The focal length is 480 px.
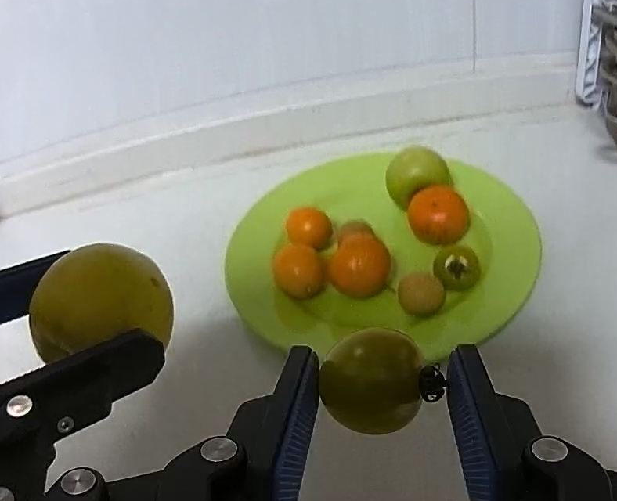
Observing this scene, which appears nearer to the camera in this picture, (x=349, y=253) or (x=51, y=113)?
(x=349, y=253)

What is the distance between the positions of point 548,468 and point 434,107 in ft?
1.51

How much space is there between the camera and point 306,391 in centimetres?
10.8

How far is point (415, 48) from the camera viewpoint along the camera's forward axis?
45.2cm

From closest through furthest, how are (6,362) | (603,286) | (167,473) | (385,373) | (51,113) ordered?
1. (167,473)
2. (385,373)
3. (603,286)
4. (6,362)
5. (51,113)

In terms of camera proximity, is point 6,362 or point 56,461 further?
point 6,362

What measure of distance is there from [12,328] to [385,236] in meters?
0.33

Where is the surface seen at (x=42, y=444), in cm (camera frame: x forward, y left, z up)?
(10.0, 6.8, -4.8)

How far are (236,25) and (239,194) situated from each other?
0.16 meters

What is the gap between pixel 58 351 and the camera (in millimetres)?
135

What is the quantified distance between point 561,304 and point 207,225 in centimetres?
29.3

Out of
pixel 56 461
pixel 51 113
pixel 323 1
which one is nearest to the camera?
pixel 56 461

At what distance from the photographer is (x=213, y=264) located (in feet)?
1.24

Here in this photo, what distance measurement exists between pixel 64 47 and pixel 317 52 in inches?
10.35

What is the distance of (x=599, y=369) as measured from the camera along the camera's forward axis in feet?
0.79

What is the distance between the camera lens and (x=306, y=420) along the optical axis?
109 millimetres

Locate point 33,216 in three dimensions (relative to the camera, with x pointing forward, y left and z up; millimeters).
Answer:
(497, 324, 35)

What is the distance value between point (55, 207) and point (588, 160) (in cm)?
57.0

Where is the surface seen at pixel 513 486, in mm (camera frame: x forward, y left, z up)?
(68, -32, -40)

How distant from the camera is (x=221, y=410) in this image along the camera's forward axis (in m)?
0.28

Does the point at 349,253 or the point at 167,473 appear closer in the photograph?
the point at 167,473

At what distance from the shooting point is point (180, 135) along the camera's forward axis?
478 mm

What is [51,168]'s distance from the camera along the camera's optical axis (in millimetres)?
484
